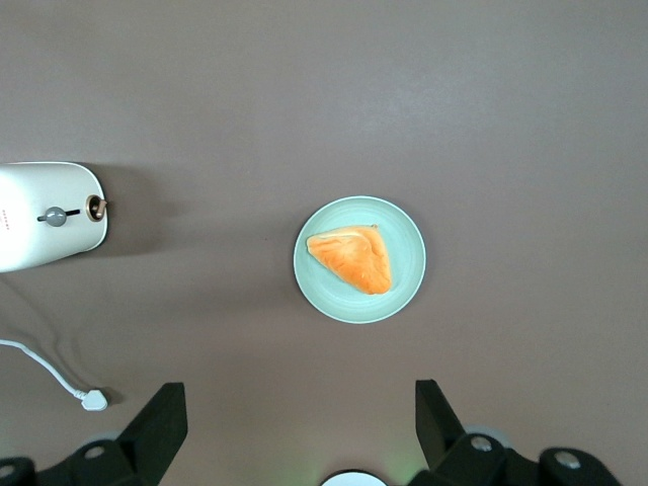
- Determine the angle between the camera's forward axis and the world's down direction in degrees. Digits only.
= 12
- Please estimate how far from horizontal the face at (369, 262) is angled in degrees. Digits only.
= 26
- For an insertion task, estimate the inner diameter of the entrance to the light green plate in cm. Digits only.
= 18.1
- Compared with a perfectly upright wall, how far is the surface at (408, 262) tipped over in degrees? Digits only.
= 79
